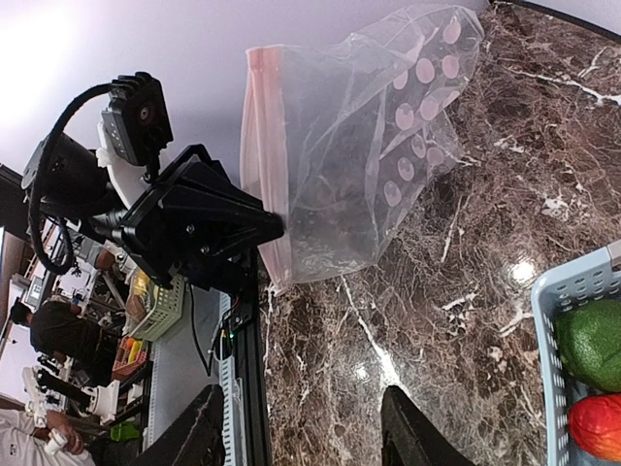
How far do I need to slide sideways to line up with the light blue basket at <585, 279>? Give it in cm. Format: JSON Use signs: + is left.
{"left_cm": -19.8}
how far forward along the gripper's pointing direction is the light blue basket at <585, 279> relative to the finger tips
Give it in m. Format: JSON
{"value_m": 0.081}
